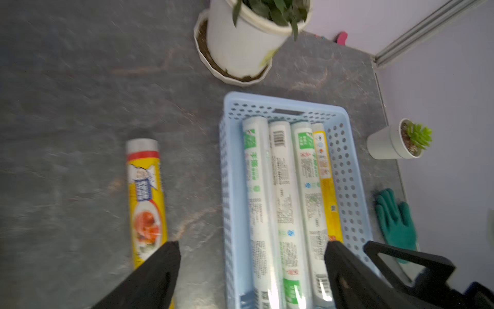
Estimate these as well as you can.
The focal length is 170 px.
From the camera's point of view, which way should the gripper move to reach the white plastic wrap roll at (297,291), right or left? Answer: right
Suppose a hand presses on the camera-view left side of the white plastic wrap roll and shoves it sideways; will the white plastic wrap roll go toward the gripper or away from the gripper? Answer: away from the gripper
